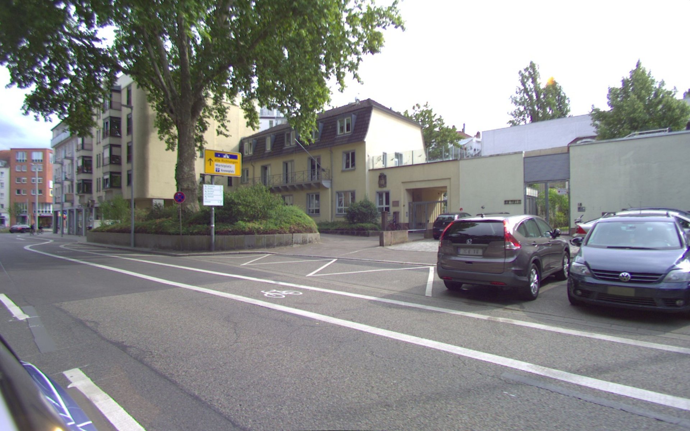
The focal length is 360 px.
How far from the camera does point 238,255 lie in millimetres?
17502

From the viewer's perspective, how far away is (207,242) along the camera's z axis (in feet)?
59.7

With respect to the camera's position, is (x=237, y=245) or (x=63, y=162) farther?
(x=63, y=162)

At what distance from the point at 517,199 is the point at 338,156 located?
575 inches

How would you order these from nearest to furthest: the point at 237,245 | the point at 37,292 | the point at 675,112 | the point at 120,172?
1. the point at 37,292
2. the point at 237,245
3. the point at 675,112
4. the point at 120,172

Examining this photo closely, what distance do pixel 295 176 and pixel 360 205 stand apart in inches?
395

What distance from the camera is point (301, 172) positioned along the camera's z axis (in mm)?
33496

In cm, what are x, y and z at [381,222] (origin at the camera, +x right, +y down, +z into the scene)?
(301, 54, 2562)

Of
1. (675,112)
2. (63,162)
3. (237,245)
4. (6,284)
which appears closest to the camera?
(6,284)

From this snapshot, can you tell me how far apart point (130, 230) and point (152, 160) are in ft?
39.3

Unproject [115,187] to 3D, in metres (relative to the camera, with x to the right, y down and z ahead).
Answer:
(-23.30, -2.68, 37.22)

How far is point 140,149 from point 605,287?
118 ft

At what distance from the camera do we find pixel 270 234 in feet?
61.3

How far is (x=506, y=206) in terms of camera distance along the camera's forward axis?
2201 centimetres

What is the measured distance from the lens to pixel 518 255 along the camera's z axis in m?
6.38

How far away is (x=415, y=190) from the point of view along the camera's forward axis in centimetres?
2916

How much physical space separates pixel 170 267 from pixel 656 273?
1371 cm

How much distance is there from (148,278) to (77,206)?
148ft

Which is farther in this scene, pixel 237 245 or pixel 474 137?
pixel 474 137

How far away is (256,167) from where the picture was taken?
38081 millimetres

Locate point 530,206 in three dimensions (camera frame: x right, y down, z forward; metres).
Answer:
(12.38, -0.51, 23.27)

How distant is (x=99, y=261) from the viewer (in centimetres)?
1566

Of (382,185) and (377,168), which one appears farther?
(377,168)
